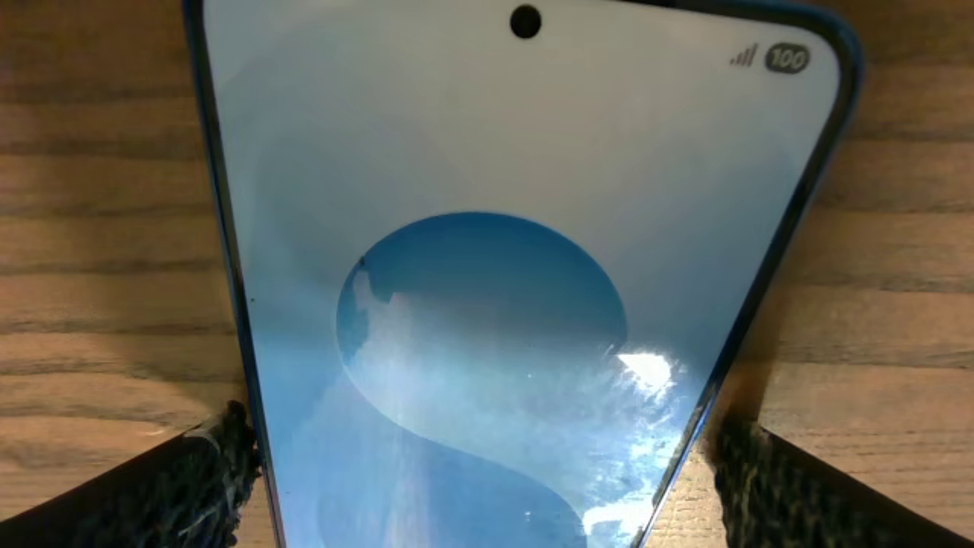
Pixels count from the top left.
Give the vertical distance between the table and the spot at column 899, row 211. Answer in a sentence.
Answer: Its height is 0.0 cm.
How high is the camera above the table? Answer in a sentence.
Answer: It's 6.8 cm up.
